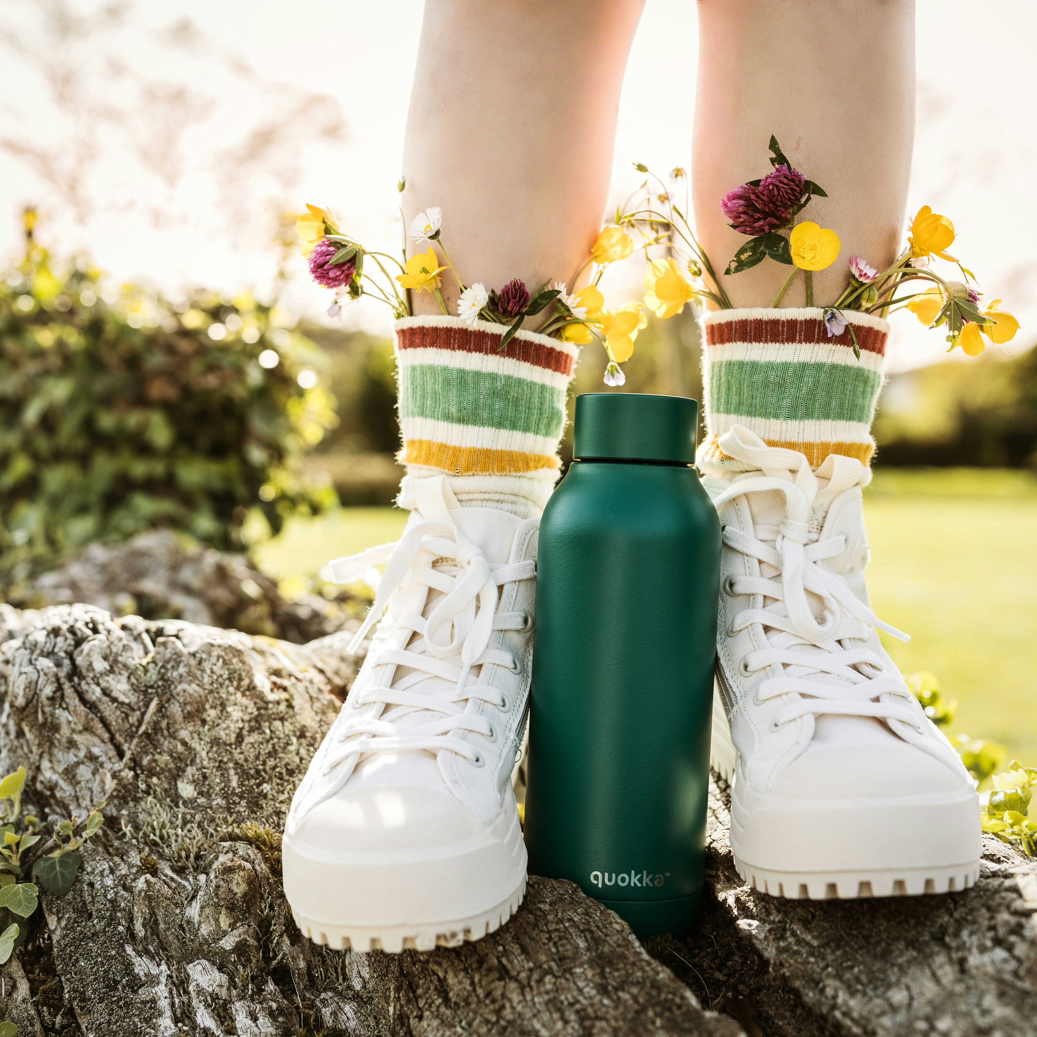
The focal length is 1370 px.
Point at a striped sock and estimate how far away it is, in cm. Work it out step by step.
Pixel: (481, 407)
Opposite edges: (425, 318), (541, 507)
Size in the image = sqrt((541 - 425)^2 + (507 - 318)^2) = 222 px
Physical size: about 9.6 cm
Depth = focal length * physical size / size in the image = 1370 * 9.6 / 222 = 59.2 cm
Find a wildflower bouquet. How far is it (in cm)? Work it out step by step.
Pixel: (809, 254)
Opposite edges: (616, 217), (1017, 323)
Size in the image = sqrt((1017 - 616)^2 + (323 - 217)^2) = 415 px
Physical size: about 17.6 cm
Depth = focal length * physical size / size in the image = 1370 * 17.6 / 415 = 58.1 cm
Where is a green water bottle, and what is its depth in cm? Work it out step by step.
Pixel: (625, 663)
Opposite edges: (621, 916), (629, 393)
Size in the image = sqrt((629 - 621)^2 + (916 - 393)^2) = 523 px
Physical size: about 20.3 cm
Depth = focal length * physical size / size in the image = 1370 * 20.3 / 523 = 53.2 cm
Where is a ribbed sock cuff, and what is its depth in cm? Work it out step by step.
Pixel: (791, 383)
Opposite edges: (704, 381), (880, 385)
Size in the image = sqrt((880 - 704)^2 + (385 - 381)^2) = 176 px
Physical size: about 7.5 cm
Depth = focal length * physical size / size in the image = 1370 * 7.5 / 176 = 58.4 cm
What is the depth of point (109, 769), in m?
0.623
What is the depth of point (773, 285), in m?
0.582
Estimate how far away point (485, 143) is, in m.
0.582
